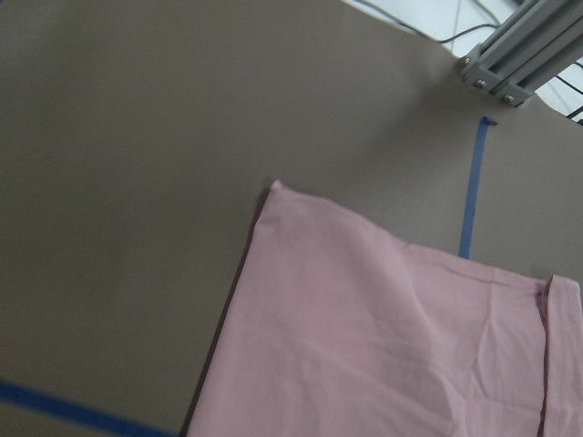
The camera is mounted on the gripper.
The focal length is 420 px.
Quick one: depth of the spot at pixel (111, 20)?
A) 8 centimetres
B) 63 centimetres
C) 32 centimetres
D) 16 centimetres
Answer: C) 32 centimetres
I want the one farther from the camera, the spot at pixel (483, 421) or the spot at pixel (233, 373).
A) the spot at pixel (233, 373)
B) the spot at pixel (483, 421)
Answer: B) the spot at pixel (483, 421)
Estimate the camera's range to the spot at pixel (42, 387).
A) 23 centimetres
B) 169 centimetres
C) 45 centimetres
D) 87 centimetres
Answer: A) 23 centimetres
Distance of the spot at pixel (47, 140) relative to the spot at pixel (483, 421)?
A) 17 centimetres
B) 36 centimetres
Answer: B) 36 centimetres
Could you estimate how much farther the spot at pixel (517, 362) is from the camera than the spot at pixel (47, 140)?
A) 6 centimetres
B) 4 centimetres
Answer: A) 6 centimetres
